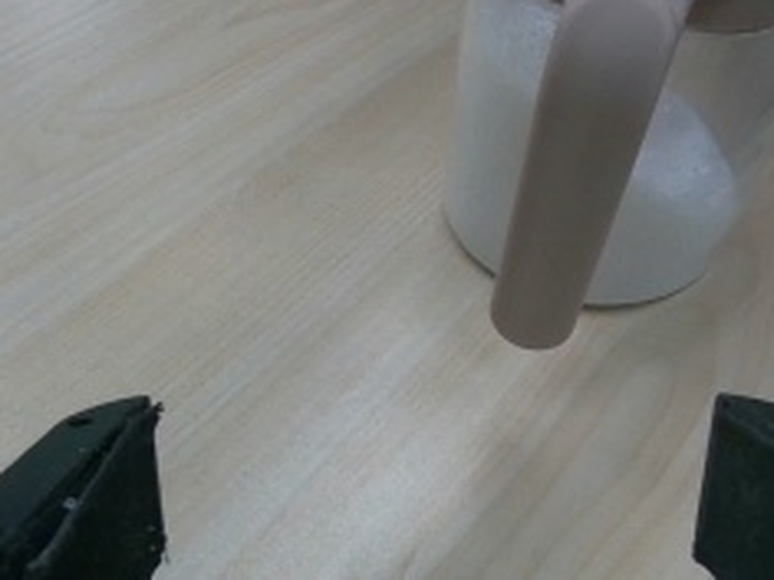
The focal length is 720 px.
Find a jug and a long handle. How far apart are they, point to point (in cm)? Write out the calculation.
Jug: pixel (614, 126), depth: about 11.4 cm
Long handle: pixel (591, 169), depth: about 12.0 cm
Gap in the image plane: about 0.6 cm
Depth gap = 12.0 - 11.4 = 0.6 cm
Total distance = sqrt(gap in the image plane^2 + depth gap^2) = sqrt(0.6^2 + 0.6^2) = 0.8 cm
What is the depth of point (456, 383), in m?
0.175
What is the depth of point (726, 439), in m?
0.089
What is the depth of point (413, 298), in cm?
19.1
